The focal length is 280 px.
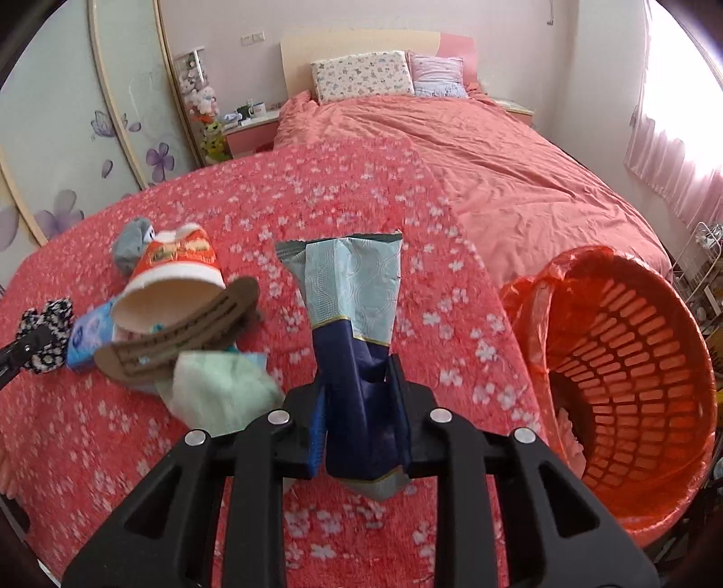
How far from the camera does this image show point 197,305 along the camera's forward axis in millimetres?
150

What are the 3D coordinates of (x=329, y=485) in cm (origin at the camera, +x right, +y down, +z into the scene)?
(-1.4, 8.3, 10.1)

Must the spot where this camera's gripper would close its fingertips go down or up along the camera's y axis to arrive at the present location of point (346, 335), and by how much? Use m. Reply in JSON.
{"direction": "up", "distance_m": 0.023}

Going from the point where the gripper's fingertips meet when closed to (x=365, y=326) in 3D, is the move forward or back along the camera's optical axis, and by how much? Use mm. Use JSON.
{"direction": "back", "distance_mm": 27}

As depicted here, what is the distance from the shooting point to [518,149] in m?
0.91

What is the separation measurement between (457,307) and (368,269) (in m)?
0.07

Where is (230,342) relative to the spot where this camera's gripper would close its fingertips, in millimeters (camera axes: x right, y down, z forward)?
(-71, -11, 8)

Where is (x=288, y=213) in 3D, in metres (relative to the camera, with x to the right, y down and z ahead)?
(-0.062, -0.071, 0.229)

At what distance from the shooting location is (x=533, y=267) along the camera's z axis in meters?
0.48

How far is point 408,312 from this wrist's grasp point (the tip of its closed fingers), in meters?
0.05

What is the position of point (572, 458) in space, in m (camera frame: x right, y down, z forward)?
(0.283, 0.219, 0.243)

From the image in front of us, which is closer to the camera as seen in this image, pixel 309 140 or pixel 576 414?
pixel 576 414

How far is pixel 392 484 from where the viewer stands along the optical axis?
0.08 meters

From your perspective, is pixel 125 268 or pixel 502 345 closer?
pixel 502 345

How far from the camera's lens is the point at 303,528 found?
8.7cm

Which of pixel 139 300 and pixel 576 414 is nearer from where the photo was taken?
pixel 139 300

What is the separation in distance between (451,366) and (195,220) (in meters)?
0.27

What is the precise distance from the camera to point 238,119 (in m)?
1.47

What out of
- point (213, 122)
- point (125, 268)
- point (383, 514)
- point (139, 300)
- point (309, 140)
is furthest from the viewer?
point (213, 122)

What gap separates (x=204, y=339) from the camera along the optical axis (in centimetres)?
12.3

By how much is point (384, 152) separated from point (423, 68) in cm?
181.0

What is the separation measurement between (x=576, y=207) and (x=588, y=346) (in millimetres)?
605

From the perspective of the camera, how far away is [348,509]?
93mm

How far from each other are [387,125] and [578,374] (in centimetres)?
120.7

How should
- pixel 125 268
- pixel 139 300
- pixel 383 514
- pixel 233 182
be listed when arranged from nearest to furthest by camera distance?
pixel 383 514, pixel 139 300, pixel 125 268, pixel 233 182

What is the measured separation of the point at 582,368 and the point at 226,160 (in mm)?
2210

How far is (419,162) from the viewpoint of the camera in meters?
0.28
